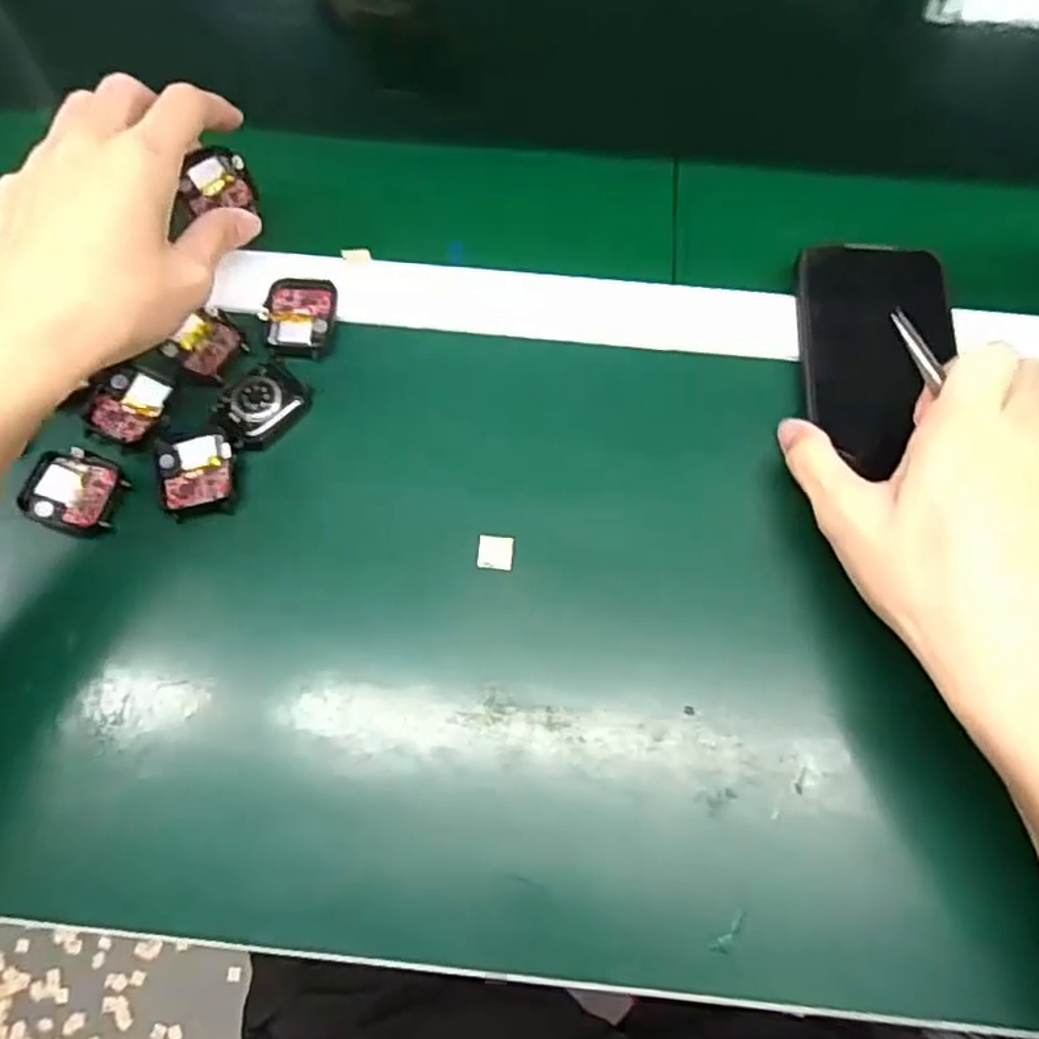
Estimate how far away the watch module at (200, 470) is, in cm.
36.6
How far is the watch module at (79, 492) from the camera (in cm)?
36.2
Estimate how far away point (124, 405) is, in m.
0.376
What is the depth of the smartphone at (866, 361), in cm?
38.1
